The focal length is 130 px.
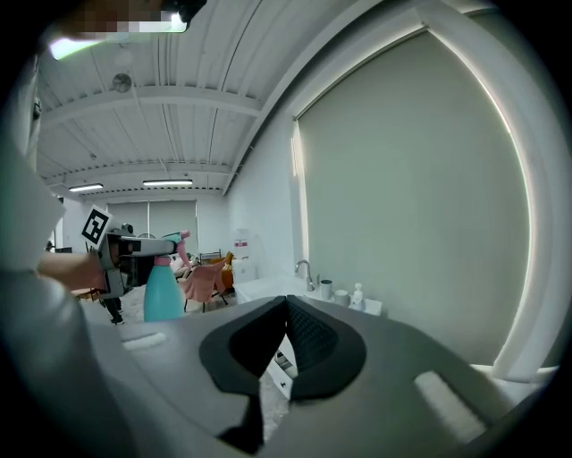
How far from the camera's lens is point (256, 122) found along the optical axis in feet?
4.77

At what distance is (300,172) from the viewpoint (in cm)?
129.7

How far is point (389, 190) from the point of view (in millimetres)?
659

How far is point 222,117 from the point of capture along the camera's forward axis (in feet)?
4.84

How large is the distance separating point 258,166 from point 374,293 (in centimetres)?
205.7

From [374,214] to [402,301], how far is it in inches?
21.76

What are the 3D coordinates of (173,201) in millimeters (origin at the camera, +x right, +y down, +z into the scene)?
(-4038, -975, 3985)

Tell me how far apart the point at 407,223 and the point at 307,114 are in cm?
135.4

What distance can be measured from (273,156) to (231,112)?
2.952 feet

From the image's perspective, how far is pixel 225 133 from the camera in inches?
72.26

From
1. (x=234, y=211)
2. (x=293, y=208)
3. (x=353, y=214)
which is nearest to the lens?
(x=353, y=214)

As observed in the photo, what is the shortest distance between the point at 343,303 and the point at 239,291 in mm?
800

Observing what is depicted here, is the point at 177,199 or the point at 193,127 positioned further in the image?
the point at 177,199

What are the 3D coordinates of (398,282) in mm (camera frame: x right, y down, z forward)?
(650, 311, 625)

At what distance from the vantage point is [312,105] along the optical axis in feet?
3.52

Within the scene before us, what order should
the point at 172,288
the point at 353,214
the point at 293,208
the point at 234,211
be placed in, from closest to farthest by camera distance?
the point at 172,288 → the point at 353,214 → the point at 293,208 → the point at 234,211

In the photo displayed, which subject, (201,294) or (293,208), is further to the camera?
(201,294)

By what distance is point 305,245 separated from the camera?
4.276ft

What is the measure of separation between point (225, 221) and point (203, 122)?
3690mm

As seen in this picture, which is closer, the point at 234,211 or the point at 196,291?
the point at 196,291

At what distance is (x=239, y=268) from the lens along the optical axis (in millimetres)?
1921

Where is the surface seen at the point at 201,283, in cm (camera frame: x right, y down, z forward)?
(-121.5, 77.7, 167.7)

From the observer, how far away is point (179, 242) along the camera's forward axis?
0.22m
